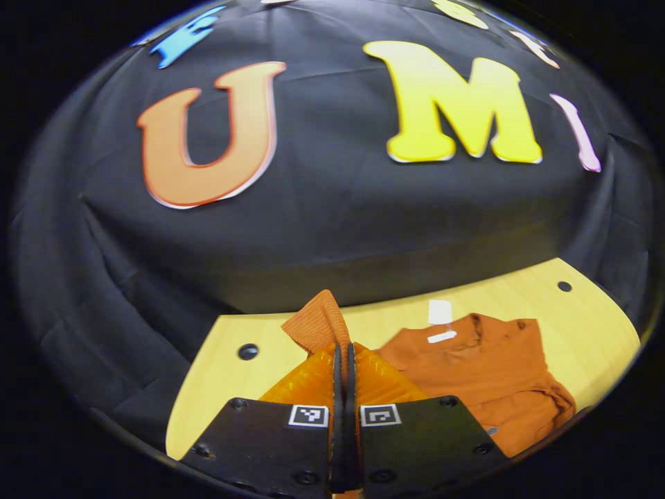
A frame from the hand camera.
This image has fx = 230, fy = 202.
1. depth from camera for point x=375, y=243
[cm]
39.3 centimetres
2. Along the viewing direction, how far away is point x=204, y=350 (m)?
0.429 metres
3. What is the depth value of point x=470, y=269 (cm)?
44.2 centimetres
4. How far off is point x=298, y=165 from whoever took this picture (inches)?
12.8 inches
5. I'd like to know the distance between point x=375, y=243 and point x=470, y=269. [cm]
25.3 centimetres
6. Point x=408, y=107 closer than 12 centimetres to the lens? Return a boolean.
false
